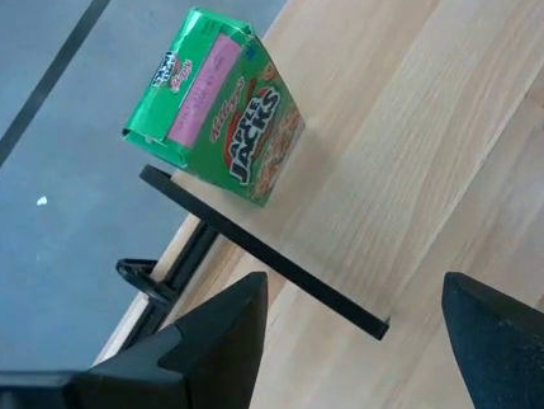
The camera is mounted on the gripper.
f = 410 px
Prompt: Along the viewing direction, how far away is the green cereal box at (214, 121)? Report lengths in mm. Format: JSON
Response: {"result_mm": 201}

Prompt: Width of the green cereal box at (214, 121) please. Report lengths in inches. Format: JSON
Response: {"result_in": 2.9}

